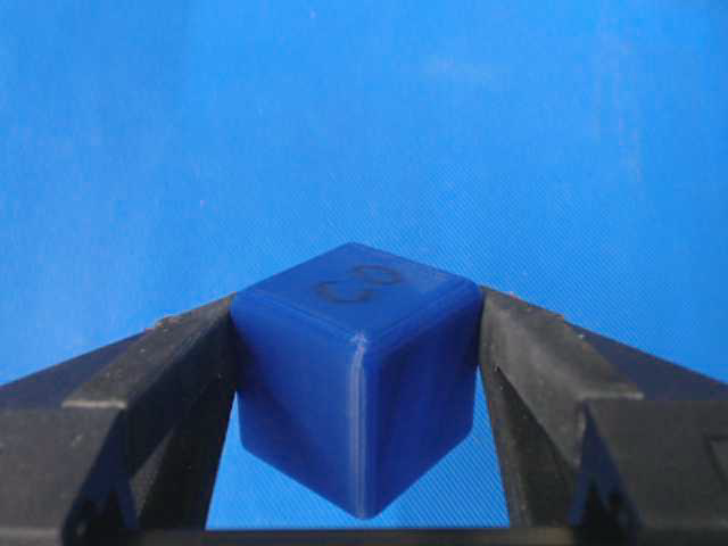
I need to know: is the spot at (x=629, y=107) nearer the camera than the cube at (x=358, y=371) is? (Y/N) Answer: N
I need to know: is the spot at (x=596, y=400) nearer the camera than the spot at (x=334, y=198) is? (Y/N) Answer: Y
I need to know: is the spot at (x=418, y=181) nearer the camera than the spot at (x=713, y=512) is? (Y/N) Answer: N
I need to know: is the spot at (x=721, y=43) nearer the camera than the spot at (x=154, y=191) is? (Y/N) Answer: N
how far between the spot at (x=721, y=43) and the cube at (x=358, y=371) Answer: 242 millimetres
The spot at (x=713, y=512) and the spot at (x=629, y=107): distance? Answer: 224 millimetres
